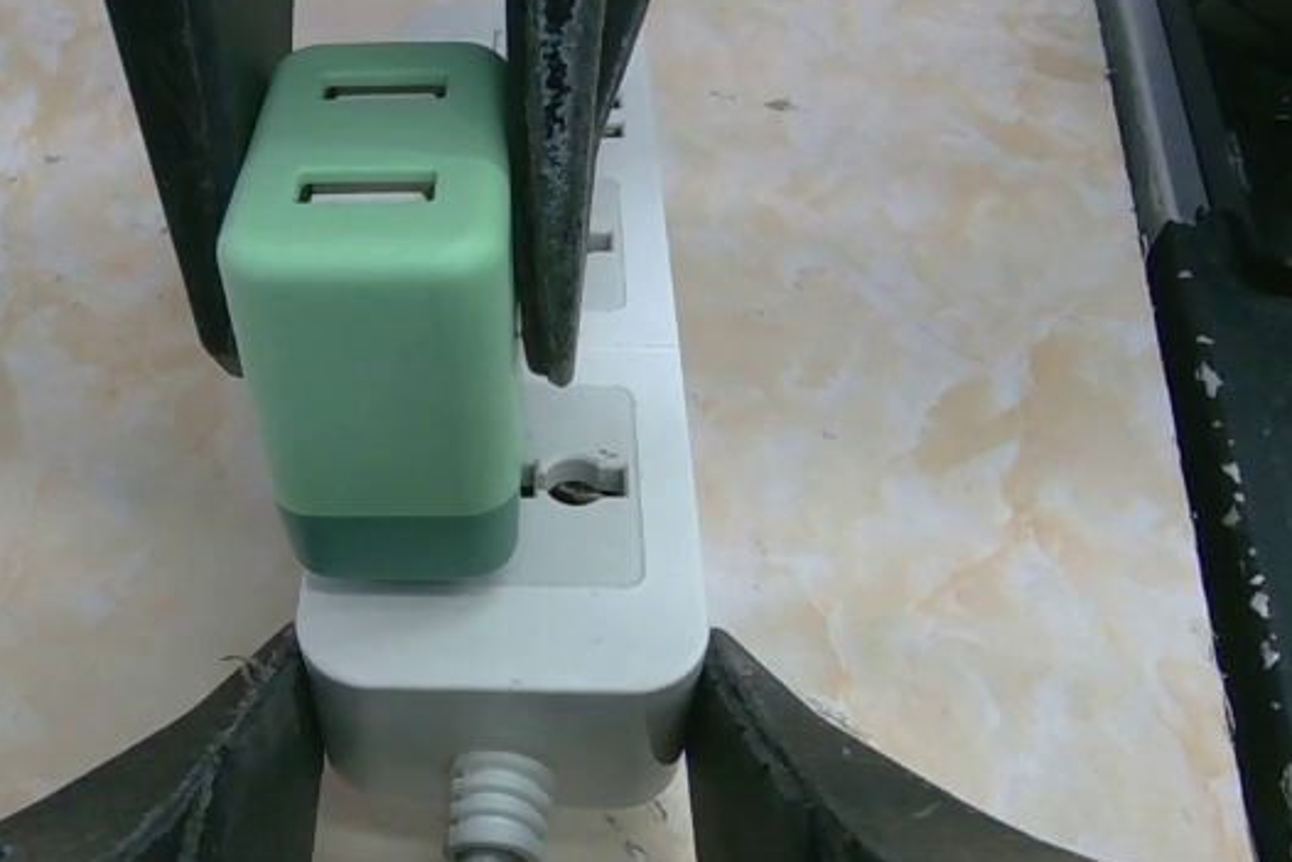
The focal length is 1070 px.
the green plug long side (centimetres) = 6
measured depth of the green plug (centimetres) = 9
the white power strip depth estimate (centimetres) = 12
